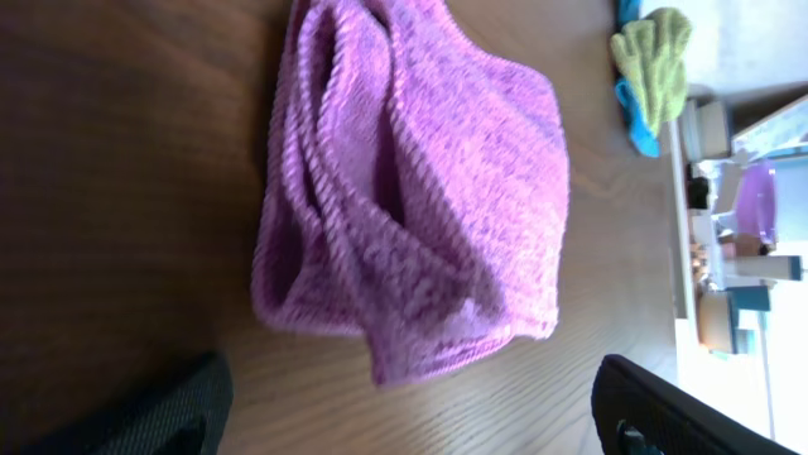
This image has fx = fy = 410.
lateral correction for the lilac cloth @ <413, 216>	0.2 centimeters right
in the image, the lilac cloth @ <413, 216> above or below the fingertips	above
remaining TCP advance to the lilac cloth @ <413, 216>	0.9 centimeters
